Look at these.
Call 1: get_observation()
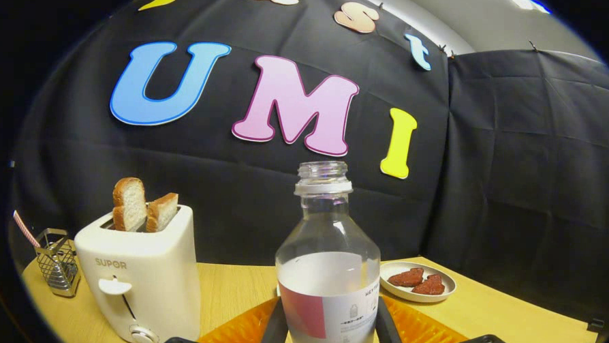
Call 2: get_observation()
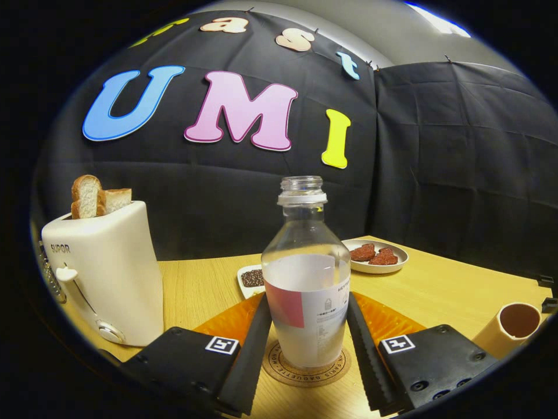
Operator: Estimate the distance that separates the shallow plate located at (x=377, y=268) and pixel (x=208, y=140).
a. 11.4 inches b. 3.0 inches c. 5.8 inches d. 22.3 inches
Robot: d
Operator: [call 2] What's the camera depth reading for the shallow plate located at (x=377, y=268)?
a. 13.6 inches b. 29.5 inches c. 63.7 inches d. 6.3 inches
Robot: a
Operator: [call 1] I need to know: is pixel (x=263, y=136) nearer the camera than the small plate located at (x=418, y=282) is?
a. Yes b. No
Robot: b
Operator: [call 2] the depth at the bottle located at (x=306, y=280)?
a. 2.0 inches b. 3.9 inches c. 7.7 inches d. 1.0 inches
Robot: b
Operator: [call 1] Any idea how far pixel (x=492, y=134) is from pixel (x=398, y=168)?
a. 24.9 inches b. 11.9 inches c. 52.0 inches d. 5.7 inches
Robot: a
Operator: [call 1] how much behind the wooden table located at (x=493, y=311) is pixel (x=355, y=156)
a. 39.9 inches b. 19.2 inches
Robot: b
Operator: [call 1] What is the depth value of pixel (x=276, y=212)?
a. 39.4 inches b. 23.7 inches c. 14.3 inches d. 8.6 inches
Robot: b
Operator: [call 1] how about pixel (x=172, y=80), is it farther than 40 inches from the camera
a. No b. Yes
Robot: a
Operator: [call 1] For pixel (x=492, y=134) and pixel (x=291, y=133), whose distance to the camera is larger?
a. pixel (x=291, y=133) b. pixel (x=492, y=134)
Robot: b
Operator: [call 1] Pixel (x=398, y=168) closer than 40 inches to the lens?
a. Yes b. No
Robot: a
